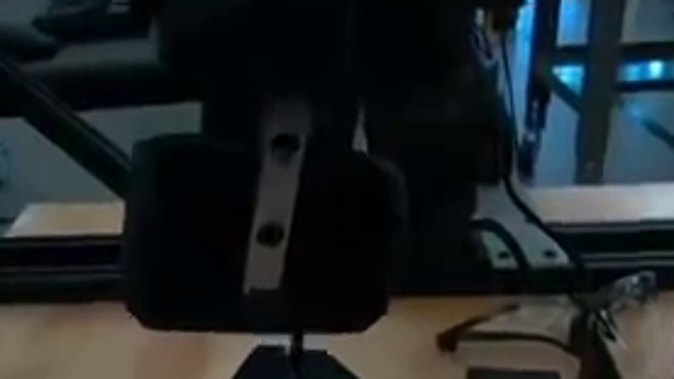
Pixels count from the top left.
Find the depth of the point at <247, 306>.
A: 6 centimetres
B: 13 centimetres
B
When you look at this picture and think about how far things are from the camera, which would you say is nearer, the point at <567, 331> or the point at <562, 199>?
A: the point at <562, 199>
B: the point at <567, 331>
B
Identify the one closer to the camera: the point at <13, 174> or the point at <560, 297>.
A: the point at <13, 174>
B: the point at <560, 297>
B
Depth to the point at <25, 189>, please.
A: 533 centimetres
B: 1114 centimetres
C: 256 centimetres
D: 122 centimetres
C
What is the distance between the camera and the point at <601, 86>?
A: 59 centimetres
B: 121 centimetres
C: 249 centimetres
C
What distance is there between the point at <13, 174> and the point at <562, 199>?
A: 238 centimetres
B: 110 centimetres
A
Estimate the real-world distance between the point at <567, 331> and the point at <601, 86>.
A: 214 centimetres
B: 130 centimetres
A
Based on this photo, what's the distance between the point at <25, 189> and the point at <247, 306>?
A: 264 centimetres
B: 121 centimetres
A
